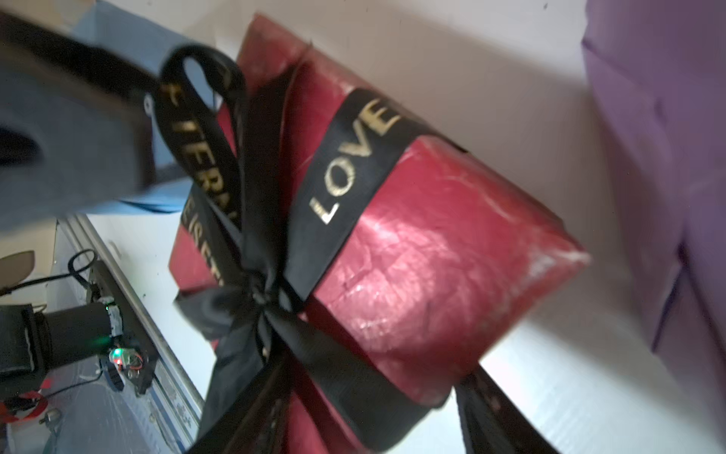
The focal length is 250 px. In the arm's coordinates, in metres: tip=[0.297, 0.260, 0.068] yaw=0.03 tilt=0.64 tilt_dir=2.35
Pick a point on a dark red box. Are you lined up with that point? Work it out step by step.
Dark red box: pixel (432, 255)
Where the gripper would land, going straight down: (419, 312)
Error right in the picture ~ 0.026 m
Error up in the picture ~ 0.043 m
Picture right, in the arm's axes = (cos(yaw), sin(yaw)) = (cos(0.03), sin(0.03)) = (1.000, 0.030)
Picture up, in the arm's axes = (-sin(yaw), cos(yaw)) = (-0.030, 1.000)
Move = error right * picture right + error up * picture up = 0.026 * (1.000, 0.030) + 0.043 * (-0.030, 1.000) = (0.025, 0.044) m
Goal = tip + move = (0.297, 0.260) + (0.025, 0.044) = (0.322, 0.304) m
Length of the move = sqrt(0.025**2 + 0.044**2) = 0.051 m
Lined up (within 0.02 m)? 0.051 >= 0.02, so no
